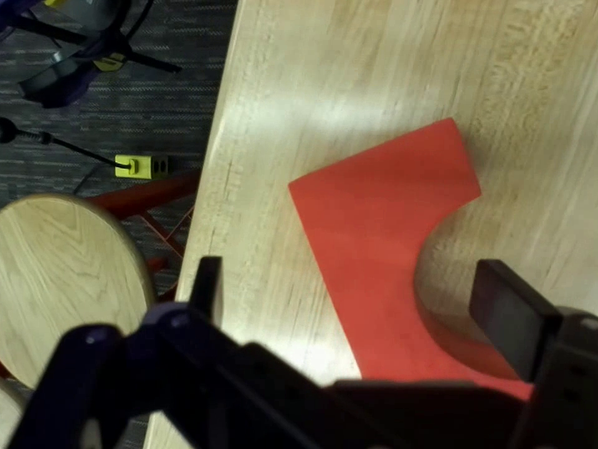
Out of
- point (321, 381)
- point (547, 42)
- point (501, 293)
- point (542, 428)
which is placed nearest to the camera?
point (542, 428)

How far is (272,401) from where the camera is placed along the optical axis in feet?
0.265

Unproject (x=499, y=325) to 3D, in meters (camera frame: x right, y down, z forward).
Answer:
(0.063, 0.032, 0.148)

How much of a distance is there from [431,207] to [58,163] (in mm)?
1446

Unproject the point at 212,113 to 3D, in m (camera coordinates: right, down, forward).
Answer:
(-0.237, -0.303, 1.231)

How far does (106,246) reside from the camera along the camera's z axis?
635 millimetres

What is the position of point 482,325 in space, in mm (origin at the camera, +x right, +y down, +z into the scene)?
(62, 34, 160)

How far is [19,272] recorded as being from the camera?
2.255ft

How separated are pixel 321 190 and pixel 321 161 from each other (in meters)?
0.037

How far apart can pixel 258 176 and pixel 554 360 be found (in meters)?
0.171

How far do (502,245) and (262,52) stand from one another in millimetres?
150

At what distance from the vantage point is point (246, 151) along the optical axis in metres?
0.242

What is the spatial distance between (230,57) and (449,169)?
0.126 metres

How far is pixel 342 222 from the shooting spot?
7.89 inches

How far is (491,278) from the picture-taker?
0.153 metres

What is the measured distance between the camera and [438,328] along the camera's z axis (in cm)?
21.9

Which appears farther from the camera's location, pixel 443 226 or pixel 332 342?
pixel 332 342

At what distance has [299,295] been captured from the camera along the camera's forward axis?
0.249 meters

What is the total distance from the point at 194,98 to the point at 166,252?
44.7cm

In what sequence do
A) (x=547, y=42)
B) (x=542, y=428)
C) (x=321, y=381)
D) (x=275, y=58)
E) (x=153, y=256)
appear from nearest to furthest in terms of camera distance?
(x=542, y=428)
(x=547, y=42)
(x=275, y=58)
(x=321, y=381)
(x=153, y=256)

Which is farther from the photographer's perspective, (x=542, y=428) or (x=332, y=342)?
(x=332, y=342)

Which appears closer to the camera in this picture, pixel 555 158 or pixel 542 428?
pixel 542 428

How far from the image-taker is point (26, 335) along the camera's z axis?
27.91 inches
